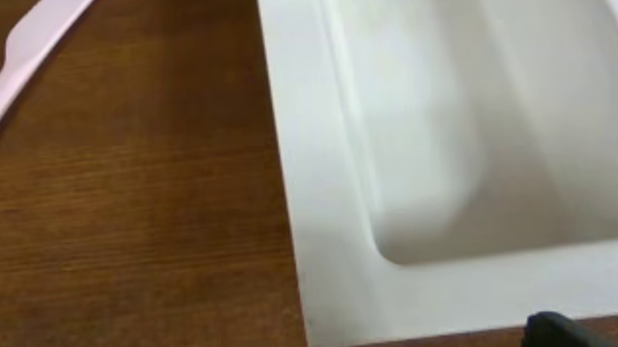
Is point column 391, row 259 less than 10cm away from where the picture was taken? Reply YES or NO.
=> NO
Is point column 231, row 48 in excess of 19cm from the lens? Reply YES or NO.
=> YES
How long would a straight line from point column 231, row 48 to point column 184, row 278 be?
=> ~9.0cm
